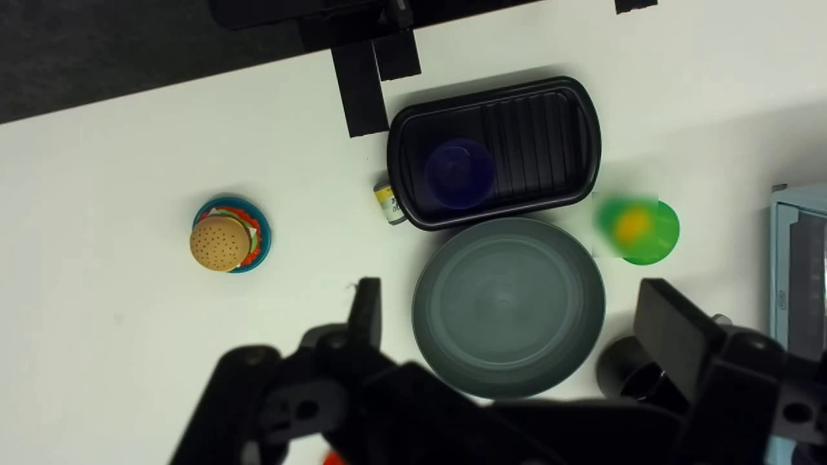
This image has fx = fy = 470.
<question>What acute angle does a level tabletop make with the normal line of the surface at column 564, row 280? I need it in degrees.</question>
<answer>around 88 deg</answer>
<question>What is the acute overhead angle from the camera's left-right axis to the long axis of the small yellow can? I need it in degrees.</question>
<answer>around 66 deg</answer>
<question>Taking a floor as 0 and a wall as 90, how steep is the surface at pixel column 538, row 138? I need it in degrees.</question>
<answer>around 2 deg</answer>
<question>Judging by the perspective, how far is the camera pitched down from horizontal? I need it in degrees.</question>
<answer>around 76 deg</answer>
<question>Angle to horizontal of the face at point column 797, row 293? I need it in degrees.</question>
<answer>around 55 deg</answer>
